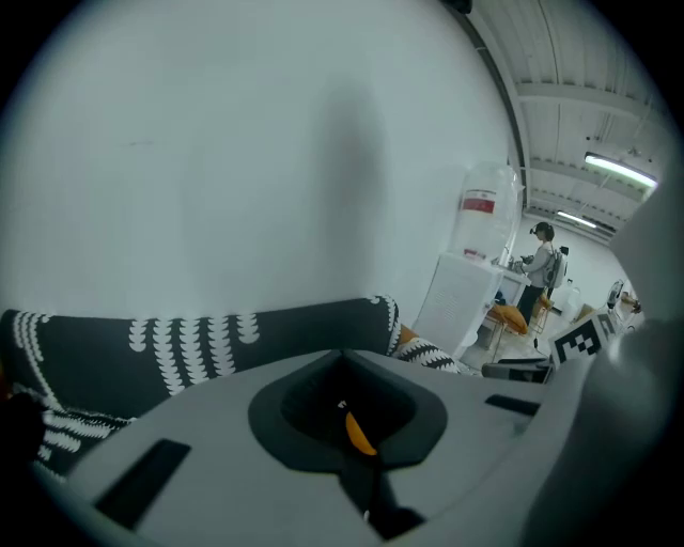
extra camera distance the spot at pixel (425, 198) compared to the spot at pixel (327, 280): 9.8 cm
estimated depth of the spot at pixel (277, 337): 36.5 cm
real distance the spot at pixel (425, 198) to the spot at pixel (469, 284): 44.2 cm
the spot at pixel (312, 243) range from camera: 40.5 cm
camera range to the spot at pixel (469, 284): 62.8 cm
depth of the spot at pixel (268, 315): 37.9 cm
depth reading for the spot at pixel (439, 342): 75.0 cm
